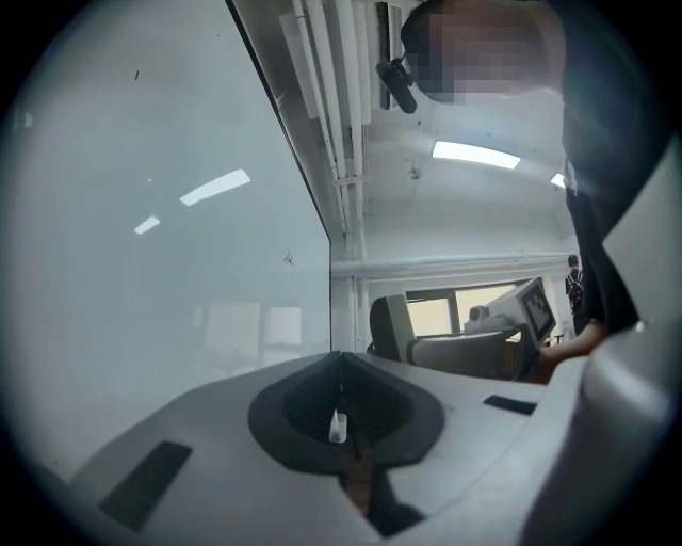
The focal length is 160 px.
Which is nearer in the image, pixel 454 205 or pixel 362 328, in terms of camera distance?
pixel 362 328

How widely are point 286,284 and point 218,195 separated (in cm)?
20.5

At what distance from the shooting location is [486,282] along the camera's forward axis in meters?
2.575

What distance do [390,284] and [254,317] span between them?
2555mm

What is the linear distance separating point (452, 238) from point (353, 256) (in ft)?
6.155

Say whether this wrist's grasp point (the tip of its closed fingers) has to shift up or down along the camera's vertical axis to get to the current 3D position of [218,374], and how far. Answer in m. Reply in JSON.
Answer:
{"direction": "down", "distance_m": 0.056}

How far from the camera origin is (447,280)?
2.634 m

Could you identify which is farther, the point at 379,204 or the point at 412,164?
the point at 379,204

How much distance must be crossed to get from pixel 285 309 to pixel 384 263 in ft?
6.153

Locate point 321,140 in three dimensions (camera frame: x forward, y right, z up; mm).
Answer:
(1557, -235, 1550)

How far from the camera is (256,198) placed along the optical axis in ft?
0.722

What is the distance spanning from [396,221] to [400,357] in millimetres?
3018

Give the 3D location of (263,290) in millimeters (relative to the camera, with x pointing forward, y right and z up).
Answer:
(238, -122, -28)

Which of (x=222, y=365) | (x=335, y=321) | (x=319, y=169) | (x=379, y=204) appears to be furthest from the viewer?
(x=379, y=204)

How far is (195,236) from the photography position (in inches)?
4.76

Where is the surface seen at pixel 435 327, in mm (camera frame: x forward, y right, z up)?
(2561, 1681, -989)

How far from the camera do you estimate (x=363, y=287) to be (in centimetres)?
241.5

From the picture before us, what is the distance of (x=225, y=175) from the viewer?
15.3 cm

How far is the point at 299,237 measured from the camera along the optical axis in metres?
0.408

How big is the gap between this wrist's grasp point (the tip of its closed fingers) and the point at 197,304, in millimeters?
147

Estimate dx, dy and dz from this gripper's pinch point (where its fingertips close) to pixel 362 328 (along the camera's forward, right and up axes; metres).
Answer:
(2.080, 0.295, -0.742)

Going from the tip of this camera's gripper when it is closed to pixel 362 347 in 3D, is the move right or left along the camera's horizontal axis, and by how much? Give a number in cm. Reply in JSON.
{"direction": "right", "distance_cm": 28.9}

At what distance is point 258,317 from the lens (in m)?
0.218

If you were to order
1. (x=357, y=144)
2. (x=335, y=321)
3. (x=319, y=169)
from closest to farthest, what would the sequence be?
(x=357, y=144), (x=319, y=169), (x=335, y=321)

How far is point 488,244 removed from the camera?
245.6 centimetres

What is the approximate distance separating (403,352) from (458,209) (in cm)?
374.8

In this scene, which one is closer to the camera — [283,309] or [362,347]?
[283,309]
